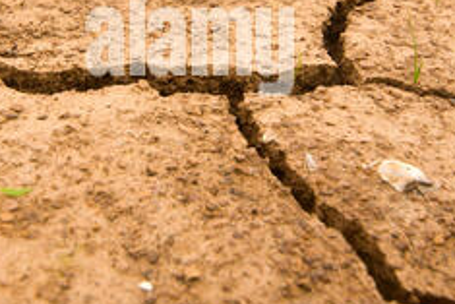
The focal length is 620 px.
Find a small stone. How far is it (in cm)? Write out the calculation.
Position in the image: (403, 175)
Endpoints: (378, 167), (432, 184)
Size in the image = √((432 − 378)² + (184 − 167)²) = 57 px
True size ≈ 3.5 cm
Distance = focal length × true size / size in the image = 620 × 3.5 / 57 = 38.1 cm
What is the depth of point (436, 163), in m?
0.397
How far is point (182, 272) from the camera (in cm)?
33.0
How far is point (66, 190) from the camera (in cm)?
36.6
